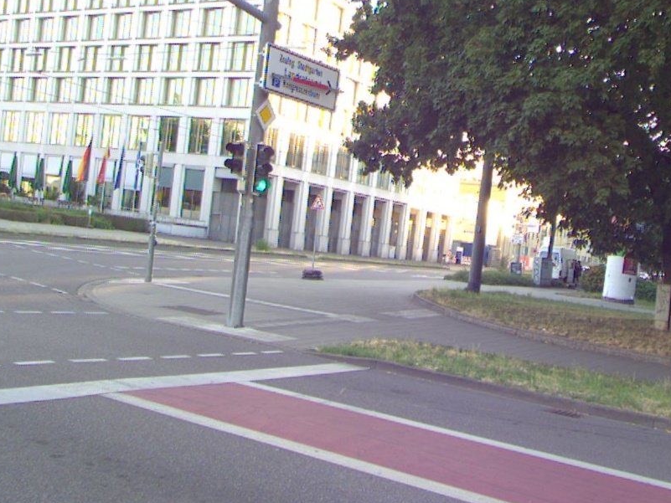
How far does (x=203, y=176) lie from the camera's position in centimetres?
7181

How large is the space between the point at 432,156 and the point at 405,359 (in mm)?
6578

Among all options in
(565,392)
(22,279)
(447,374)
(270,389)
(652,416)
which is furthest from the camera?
(22,279)

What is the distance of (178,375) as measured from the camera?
30.8ft

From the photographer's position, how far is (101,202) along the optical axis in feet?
229

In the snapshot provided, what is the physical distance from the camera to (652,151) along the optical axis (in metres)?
17.9

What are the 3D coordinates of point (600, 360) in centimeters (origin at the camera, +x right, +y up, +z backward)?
(490, -194, -1500)

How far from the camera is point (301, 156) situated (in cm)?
7505

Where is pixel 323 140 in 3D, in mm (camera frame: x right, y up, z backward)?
(-986, 9940, -77243)

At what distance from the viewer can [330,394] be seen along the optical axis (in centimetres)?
924

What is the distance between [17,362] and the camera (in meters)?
8.92

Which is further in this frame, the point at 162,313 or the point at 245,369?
the point at 162,313

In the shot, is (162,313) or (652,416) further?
(162,313)

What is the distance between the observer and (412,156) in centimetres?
1854

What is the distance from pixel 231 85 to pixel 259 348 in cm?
6103

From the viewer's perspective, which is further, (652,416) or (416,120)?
(416,120)

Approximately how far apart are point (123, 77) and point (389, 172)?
64.7 m

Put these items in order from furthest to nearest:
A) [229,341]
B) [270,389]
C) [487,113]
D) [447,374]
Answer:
[487,113] > [229,341] > [447,374] > [270,389]

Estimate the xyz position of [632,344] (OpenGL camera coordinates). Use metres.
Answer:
(6.05, -1.83, -16.53)

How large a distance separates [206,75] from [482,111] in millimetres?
59182

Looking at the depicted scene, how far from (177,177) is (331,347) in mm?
62549

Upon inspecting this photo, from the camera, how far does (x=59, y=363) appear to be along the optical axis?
9120 mm

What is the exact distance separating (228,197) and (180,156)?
6685 mm
